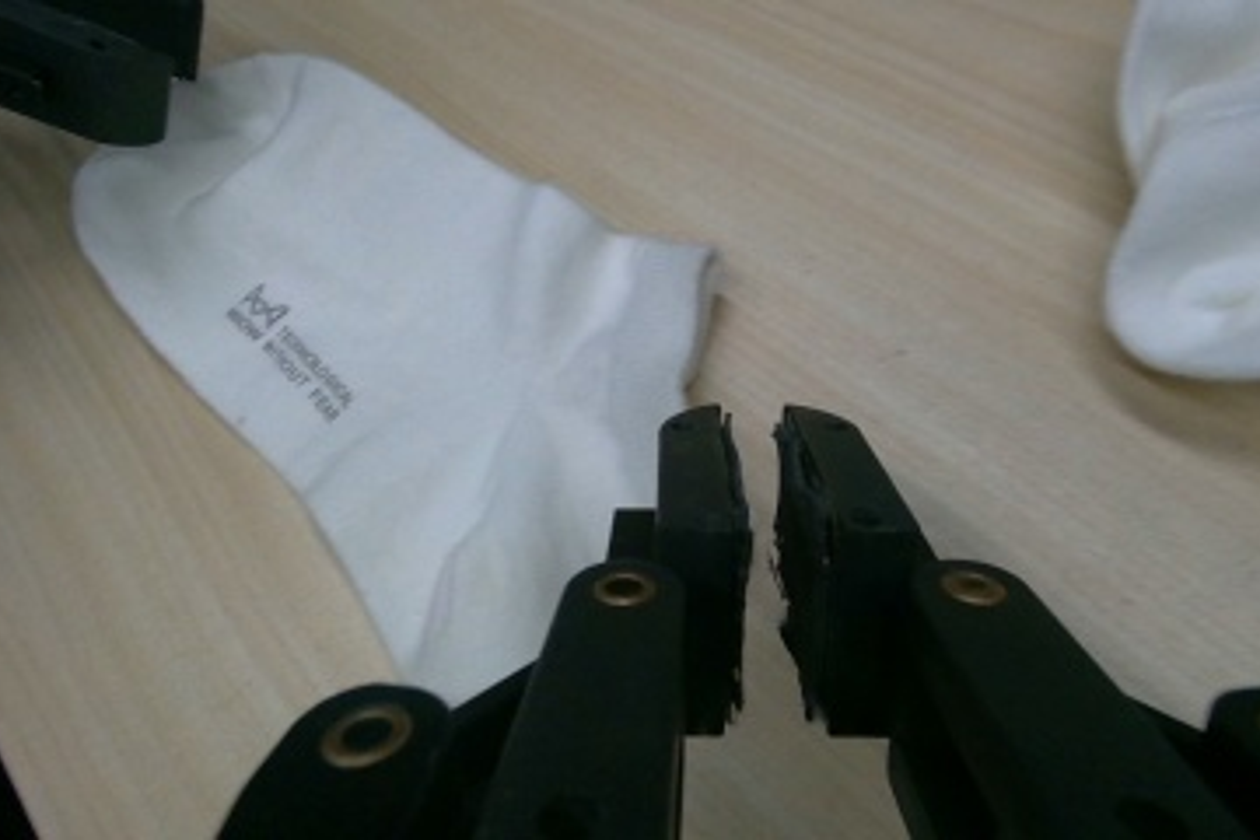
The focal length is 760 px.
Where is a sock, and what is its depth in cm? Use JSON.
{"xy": [435, 337], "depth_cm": 16.1}
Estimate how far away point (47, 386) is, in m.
0.174
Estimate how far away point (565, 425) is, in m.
0.146
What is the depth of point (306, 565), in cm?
14.3
